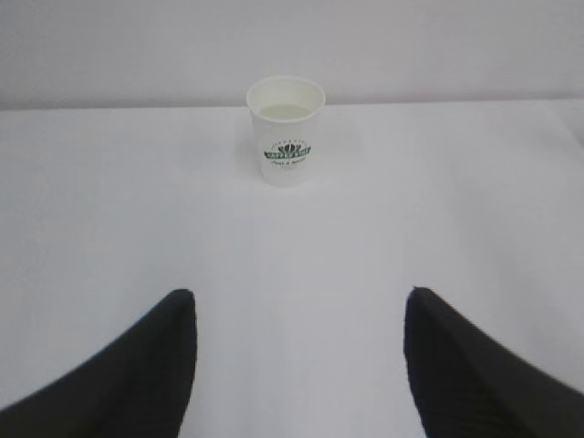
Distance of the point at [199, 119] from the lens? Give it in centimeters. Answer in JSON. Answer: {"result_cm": 65.3}
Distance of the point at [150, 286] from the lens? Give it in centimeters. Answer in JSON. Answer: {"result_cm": 46.0}
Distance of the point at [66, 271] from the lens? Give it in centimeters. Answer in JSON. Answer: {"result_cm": 47.0}
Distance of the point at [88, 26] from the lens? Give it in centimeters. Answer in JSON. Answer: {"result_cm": 58.9}
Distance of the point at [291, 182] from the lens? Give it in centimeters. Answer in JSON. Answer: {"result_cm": 55.7}
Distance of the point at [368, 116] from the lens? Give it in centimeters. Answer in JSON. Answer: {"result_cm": 67.3}
